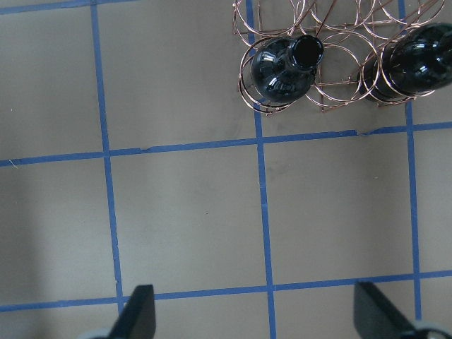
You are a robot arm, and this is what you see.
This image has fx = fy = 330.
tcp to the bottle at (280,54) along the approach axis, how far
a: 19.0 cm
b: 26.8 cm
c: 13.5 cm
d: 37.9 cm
a
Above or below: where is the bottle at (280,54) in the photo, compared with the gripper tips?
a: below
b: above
b
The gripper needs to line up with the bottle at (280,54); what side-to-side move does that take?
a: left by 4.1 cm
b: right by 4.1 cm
b
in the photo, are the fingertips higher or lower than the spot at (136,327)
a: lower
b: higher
b
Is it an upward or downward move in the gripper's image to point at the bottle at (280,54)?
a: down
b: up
b
